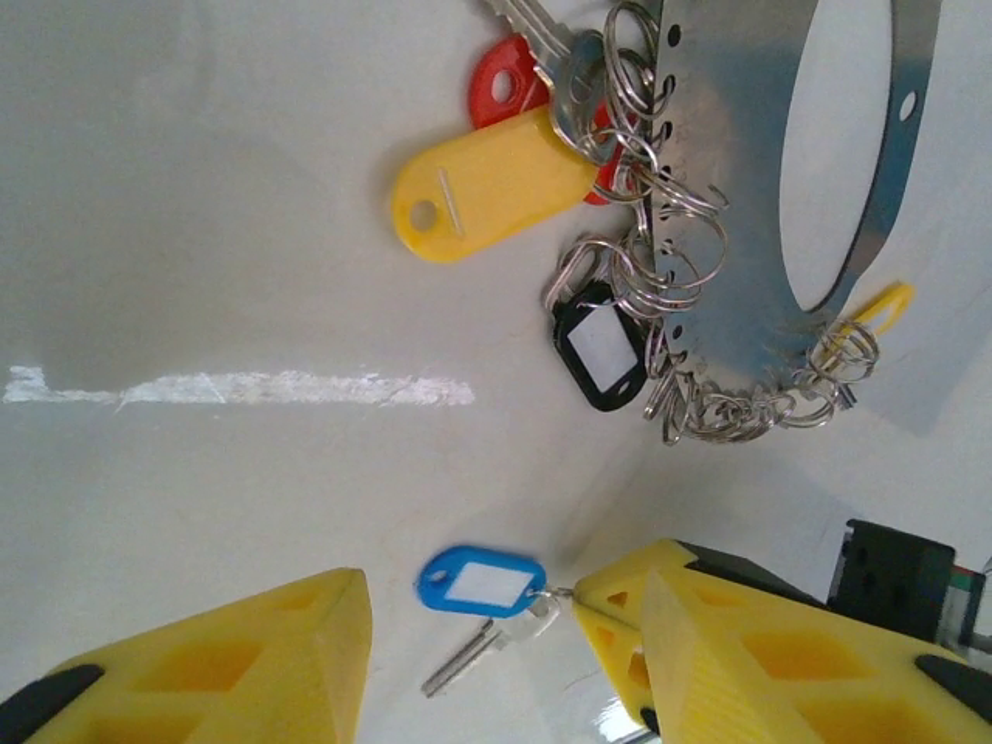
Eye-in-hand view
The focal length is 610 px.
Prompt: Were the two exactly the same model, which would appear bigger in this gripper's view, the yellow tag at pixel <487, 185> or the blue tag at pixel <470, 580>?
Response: the yellow tag

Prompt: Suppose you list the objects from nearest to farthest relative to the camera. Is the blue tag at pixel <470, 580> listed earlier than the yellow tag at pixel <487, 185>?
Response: no

